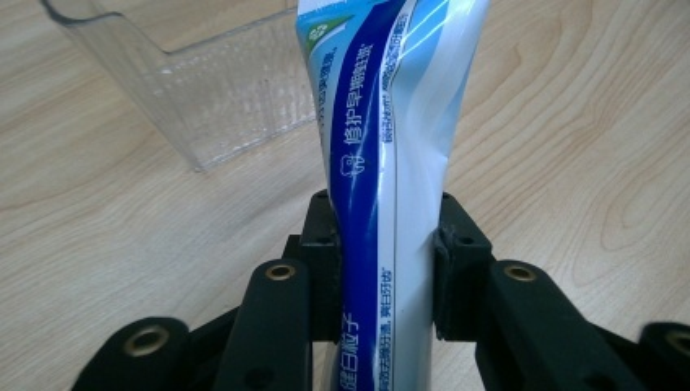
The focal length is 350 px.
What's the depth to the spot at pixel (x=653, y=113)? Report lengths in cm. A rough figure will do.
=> 24 cm
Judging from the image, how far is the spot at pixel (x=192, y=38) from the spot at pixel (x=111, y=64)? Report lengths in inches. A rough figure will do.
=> 5 in
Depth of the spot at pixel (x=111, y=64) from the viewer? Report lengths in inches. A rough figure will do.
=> 4 in
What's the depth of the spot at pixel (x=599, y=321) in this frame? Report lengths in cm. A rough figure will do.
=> 19 cm
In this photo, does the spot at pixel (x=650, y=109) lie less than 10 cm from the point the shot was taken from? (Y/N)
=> N
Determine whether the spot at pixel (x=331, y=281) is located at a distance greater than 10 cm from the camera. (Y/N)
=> N
